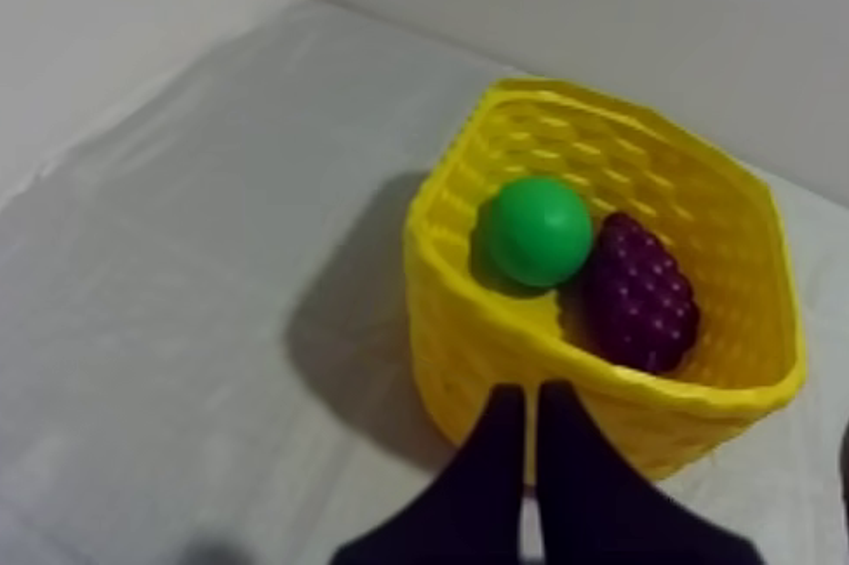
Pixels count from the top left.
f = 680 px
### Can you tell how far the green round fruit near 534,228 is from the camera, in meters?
0.377

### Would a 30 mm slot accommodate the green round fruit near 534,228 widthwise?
no

